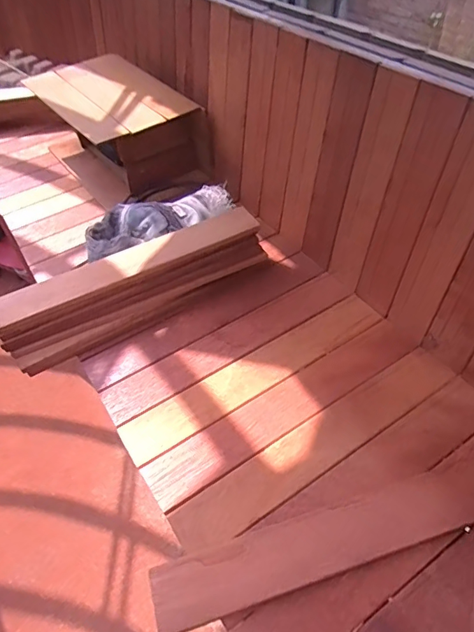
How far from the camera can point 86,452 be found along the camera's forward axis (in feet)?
4.856

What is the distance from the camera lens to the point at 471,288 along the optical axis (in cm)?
56.3

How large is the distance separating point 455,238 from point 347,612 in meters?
0.435

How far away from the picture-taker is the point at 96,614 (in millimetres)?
1156

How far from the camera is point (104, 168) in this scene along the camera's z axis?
1.010 metres

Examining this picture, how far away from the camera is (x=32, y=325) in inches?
25.23

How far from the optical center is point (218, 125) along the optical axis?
2.972 feet

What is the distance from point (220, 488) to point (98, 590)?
0.907 metres

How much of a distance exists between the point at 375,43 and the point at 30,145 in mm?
903

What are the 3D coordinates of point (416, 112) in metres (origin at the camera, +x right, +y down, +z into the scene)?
(0.217, -0.246, 0.549)

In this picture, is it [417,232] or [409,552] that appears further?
[417,232]

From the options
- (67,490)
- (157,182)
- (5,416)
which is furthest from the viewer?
(5,416)

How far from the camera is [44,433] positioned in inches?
60.68

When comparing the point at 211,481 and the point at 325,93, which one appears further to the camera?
the point at 325,93

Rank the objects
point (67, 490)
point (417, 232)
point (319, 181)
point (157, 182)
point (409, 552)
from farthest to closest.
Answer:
point (67, 490) → point (157, 182) → point (319, 181) → point (417, 232) → point (409, 552)

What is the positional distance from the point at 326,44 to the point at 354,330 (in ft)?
1.328

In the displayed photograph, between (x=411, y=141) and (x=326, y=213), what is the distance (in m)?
0.190

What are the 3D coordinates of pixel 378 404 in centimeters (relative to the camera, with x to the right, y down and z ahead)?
(18.5, 11.6, 59.7)

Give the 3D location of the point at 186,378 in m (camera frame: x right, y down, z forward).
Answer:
(-0.071, 0.088, 0.641)

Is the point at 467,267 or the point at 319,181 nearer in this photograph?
the point at 467,267

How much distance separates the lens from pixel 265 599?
45.2cm

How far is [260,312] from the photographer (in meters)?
0.719

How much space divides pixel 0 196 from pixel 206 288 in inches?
23.67
